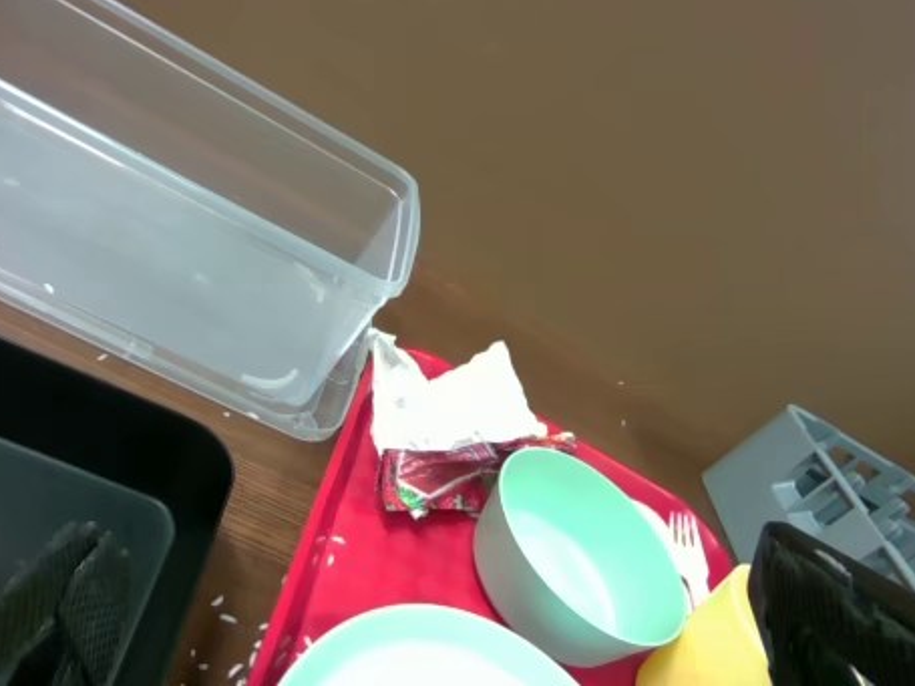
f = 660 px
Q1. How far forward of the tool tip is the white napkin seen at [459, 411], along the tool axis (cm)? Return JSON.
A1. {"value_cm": 26.9}

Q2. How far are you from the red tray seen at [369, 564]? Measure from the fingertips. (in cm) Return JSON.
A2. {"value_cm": 23.8}

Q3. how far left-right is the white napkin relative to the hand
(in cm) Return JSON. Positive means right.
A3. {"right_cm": 1.2}

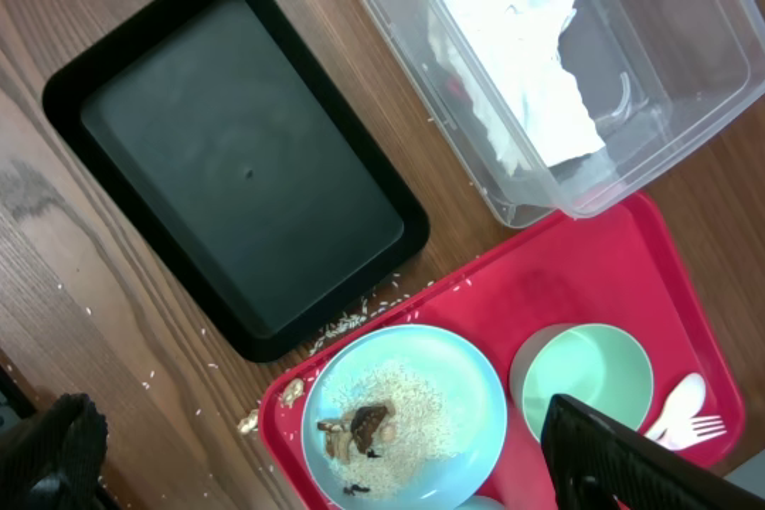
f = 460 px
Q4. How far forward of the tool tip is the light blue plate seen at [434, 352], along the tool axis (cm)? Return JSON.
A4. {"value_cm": 26.6}

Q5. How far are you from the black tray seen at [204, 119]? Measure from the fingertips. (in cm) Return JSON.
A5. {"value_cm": 34.4}

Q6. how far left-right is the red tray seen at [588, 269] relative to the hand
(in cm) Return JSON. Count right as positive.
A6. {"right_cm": 25.0}

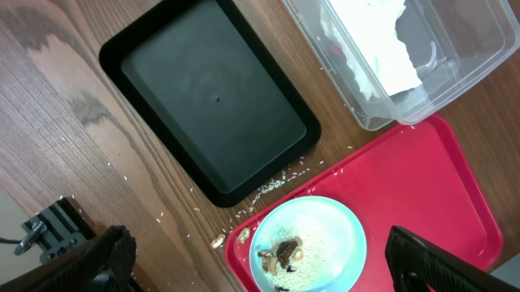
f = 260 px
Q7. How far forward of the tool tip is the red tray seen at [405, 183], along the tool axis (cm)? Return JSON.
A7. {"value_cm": 29.2}

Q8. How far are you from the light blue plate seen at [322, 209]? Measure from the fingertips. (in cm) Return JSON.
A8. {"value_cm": 34.5}

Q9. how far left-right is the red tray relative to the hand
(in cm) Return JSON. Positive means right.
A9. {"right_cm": 23.9}

